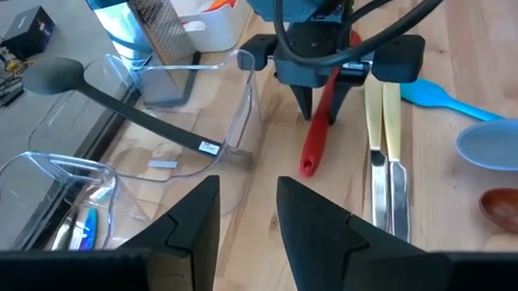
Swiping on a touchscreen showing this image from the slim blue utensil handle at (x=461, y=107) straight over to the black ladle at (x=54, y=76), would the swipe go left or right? left
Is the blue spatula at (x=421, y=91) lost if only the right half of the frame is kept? no
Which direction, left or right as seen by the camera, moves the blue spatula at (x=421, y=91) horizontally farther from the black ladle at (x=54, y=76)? right
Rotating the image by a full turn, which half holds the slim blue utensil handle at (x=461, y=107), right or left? right
